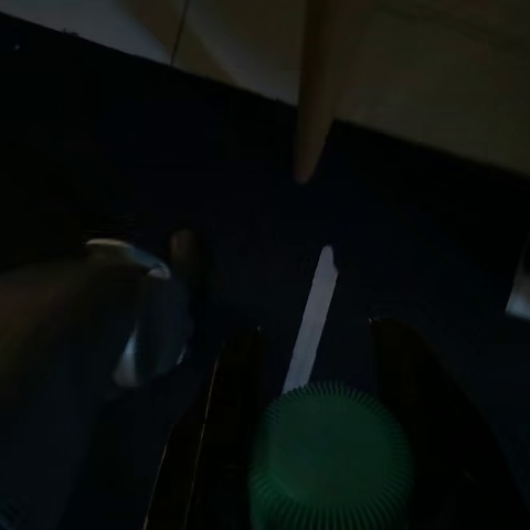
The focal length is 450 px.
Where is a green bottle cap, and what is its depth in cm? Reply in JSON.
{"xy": [332, 452], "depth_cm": 6.8}
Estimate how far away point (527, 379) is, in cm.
65.1
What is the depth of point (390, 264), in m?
0.632
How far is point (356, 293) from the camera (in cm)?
63.5
